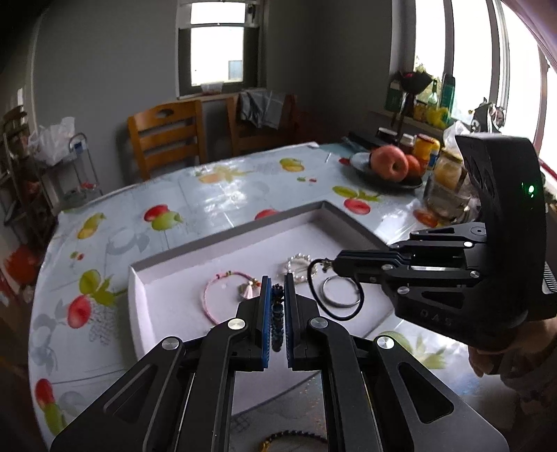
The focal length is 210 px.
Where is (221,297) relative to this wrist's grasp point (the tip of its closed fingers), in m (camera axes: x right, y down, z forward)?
(-0.063, 0.041, 0.094)

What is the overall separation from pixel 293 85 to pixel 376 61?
58.7cm

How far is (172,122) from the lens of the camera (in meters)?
0.948

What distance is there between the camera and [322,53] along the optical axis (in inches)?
40.20

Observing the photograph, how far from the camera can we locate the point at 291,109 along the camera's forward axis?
1089 mm

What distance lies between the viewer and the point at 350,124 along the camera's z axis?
1.084 meters

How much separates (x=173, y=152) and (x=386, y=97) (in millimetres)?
1140

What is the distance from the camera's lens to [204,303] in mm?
216

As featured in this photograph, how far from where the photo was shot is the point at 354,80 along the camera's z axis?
925 mm

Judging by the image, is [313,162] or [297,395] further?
[313,162]

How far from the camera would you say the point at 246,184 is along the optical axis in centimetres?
43.6

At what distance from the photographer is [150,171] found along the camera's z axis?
98.0cm

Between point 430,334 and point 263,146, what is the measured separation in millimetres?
1163

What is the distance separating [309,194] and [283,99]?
0.914 m

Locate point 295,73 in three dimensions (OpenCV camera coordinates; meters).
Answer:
(0.111, -1.019, 1.124)

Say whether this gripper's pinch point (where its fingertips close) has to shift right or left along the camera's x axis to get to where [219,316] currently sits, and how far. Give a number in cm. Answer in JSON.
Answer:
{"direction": "left", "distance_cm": 6.1}

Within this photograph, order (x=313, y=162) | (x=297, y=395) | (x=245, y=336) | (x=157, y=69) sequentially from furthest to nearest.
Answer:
(x=157, y=69) > (x=313, y=162) > (x=297, y=395) > (x=245, y=336)

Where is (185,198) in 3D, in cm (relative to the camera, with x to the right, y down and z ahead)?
(-18.2, -6.2, 39.0)

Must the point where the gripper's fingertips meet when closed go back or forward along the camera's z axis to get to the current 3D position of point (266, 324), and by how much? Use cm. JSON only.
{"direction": "back", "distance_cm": 5.1}

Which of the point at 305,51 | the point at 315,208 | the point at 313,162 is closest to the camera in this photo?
the point at 315,208

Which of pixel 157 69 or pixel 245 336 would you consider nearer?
pixel 245 336

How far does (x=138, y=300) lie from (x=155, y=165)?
40.05 inches

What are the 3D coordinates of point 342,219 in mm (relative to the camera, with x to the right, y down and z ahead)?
(94, -15, 305)

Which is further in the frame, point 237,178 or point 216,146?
point 216,146

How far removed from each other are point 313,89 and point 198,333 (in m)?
1.531

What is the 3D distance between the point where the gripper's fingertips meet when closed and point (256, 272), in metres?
0.130

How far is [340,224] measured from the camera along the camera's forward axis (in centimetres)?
30.9
